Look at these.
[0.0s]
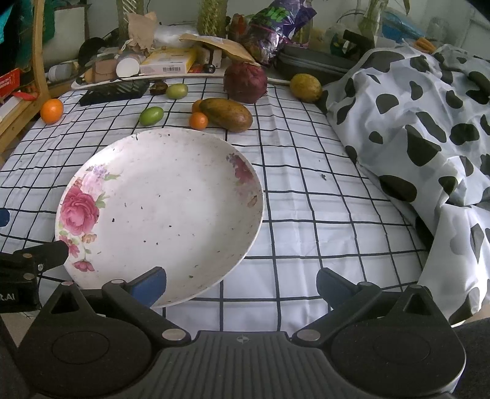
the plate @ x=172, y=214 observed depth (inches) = 8.4
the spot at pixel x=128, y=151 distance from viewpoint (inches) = 9.4
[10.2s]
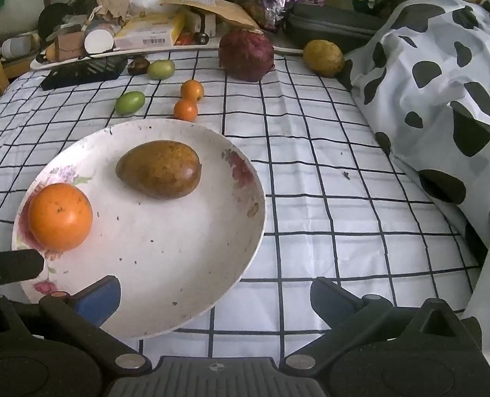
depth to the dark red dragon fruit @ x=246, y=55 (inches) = 13.3
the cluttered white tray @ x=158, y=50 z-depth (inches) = 16.7
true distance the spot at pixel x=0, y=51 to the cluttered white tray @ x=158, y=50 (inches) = 29.5
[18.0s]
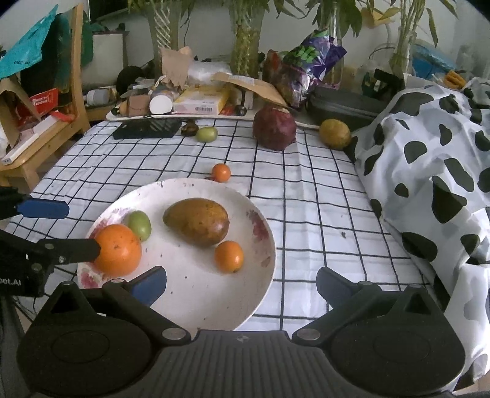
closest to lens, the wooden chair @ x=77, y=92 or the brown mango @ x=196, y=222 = brown mango
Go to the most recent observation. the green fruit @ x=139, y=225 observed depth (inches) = 9.1
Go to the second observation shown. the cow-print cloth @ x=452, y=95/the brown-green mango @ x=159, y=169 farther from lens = cow-print cloth
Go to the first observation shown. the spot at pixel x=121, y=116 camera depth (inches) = 12.6
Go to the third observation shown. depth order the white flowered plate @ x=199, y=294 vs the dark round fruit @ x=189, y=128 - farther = dark round fruit
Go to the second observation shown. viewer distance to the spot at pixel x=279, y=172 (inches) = 10.6
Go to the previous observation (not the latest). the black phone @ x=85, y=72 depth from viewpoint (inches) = 15.0
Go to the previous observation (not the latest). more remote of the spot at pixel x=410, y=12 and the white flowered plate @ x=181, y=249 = spot at pixel x=410, y=12
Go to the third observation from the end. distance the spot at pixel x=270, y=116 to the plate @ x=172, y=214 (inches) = 9.1
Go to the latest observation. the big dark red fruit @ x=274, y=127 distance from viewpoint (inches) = 13.7
